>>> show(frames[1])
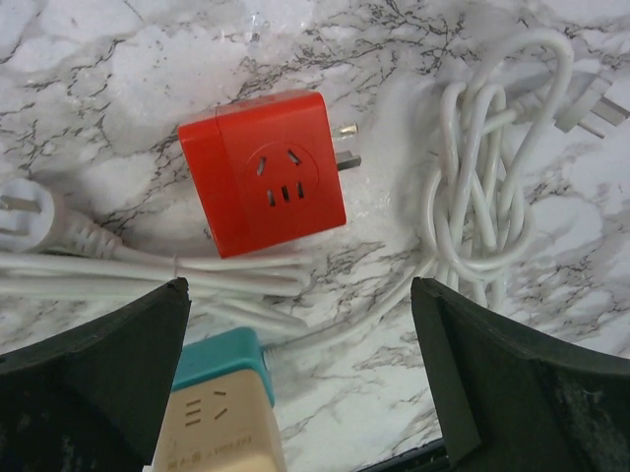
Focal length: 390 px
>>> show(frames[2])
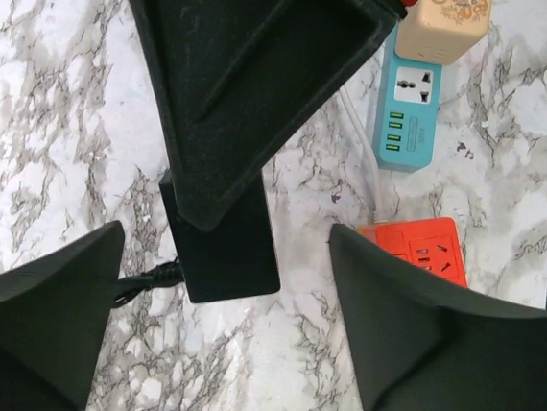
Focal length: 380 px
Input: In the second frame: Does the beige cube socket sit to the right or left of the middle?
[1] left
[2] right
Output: [2]
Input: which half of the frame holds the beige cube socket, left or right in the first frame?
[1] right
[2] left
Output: [2]
